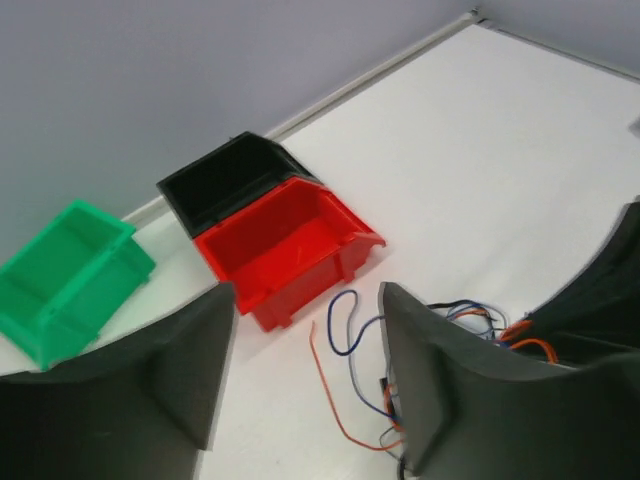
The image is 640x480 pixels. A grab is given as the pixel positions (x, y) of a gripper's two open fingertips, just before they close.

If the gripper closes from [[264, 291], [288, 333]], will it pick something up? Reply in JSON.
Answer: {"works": false, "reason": "off_balance"}

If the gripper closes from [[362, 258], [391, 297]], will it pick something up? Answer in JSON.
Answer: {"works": false, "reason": "misses"}

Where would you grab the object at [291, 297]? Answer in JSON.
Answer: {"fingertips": [[293, 265], [323, 302]]}

